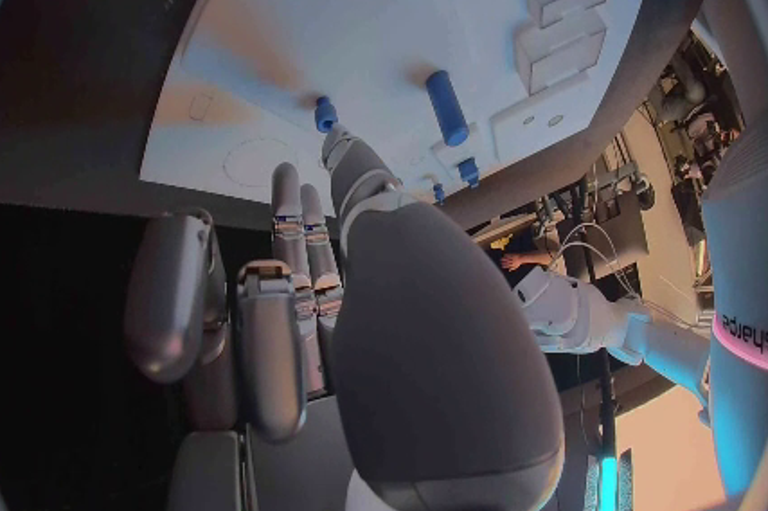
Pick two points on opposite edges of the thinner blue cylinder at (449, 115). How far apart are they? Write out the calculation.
Actual size ~ 4.3 cm
Opposite edges: (435, 72), (459, 144)
Size in the image = sqrt((459 - 435)**2 + (144 - 72)**2) = 76 px
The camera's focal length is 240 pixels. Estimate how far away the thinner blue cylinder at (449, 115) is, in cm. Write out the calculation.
Depth = focal length * actual size / size in the image = 240 * 4.3 / 76 = 13.6 cm
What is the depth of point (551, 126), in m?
0.23
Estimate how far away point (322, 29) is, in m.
0.10
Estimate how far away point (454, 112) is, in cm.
12.8
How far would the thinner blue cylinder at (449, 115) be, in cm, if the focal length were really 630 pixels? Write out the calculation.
Depth = focal length * actual size / size in the image = 630 * 4.3 / 76 = 35.6 cm
